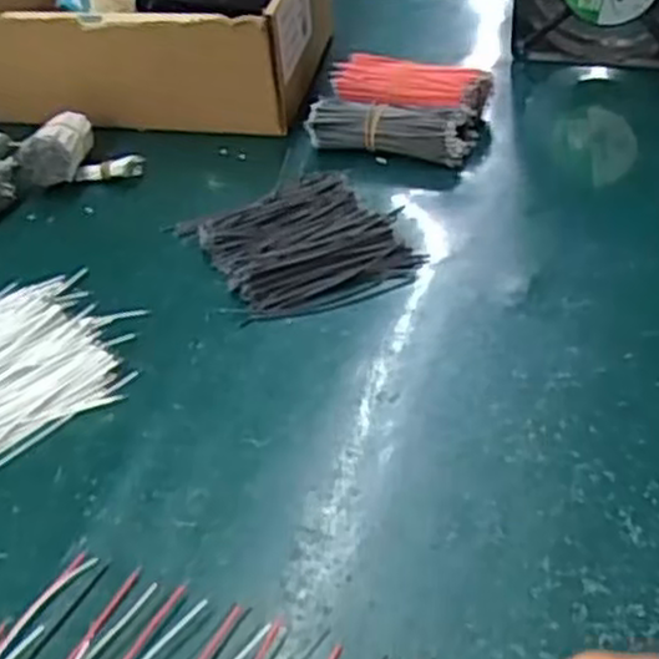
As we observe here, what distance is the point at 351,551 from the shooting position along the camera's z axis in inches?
13.53

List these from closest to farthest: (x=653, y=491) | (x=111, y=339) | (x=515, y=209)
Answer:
(x=653, y=491)
(x=111, y=339)
(x=515, y=209)

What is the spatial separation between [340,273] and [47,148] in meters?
0.214

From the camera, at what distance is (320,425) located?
15.48 inches

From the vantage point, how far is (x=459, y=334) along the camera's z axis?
1.399 ft

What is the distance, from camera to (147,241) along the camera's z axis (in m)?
0.514

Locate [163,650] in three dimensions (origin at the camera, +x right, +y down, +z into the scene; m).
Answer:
(-0.058, 0.112, 0.319)

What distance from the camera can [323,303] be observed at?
0.455m

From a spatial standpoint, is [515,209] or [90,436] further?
[515,209]

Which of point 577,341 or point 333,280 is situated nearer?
point 577,341

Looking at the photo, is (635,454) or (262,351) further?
(262,351)

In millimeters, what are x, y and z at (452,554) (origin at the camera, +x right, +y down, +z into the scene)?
(45, 83, 341)

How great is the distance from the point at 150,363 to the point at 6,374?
68mm

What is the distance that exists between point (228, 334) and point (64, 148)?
0.639ft

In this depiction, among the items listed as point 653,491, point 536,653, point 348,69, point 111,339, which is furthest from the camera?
point 348,69

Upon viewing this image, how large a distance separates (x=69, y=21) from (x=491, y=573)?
425mm

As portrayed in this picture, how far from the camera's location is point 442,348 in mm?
420

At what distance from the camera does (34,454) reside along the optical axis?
0.394 metres

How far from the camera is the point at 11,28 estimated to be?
0.576 meters

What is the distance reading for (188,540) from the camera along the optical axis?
352 millimetres

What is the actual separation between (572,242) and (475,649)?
0.770 ft

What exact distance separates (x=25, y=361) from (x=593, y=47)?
1.412 feet

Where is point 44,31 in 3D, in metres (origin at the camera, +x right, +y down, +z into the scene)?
(-0.185, -0.193, 0.570)
